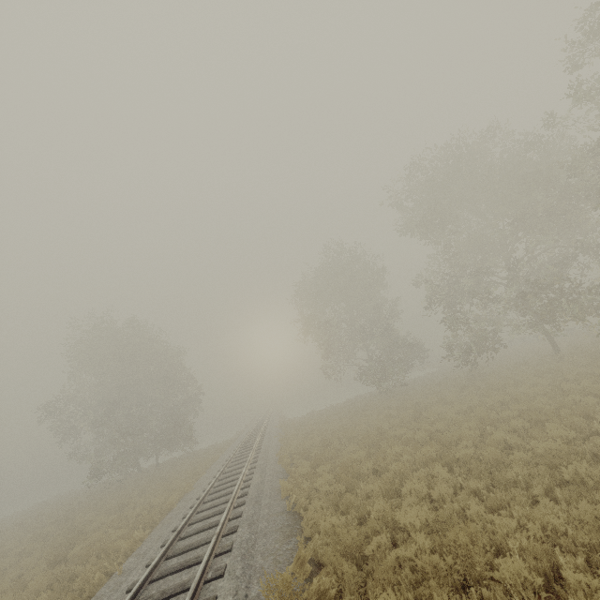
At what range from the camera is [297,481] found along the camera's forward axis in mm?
11648

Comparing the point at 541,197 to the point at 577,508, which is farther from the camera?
the point at 541,197

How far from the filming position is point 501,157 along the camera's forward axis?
23.2 meters

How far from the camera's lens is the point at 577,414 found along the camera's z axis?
993 cm

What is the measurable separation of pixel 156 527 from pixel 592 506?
14356mm

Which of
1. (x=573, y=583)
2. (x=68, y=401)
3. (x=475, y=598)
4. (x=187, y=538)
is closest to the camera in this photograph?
(x=573, y=583)

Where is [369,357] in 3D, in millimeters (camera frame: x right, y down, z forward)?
(7690, 6348, 33031)

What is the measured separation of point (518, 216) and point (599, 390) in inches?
467

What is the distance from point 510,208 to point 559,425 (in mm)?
17085

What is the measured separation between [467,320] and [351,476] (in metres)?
14.9

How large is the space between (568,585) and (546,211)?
19.5 metres

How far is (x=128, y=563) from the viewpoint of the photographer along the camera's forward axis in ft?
30.0

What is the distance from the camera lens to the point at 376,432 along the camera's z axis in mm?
15203

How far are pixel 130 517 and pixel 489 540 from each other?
1694 centimetres

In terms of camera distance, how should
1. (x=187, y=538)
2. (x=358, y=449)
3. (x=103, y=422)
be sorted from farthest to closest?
(x=103, y=422)
(x=358, y=449)
(x=187, y=538)

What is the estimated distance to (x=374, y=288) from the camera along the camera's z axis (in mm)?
31000

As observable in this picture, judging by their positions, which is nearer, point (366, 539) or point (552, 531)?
point (552, 531)

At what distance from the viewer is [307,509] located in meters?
9.48

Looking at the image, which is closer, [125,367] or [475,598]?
[475,598]

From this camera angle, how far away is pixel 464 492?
23.9 feet

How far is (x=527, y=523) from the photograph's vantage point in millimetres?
5348

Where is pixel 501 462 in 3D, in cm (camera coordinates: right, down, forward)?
(543, 439, 810)
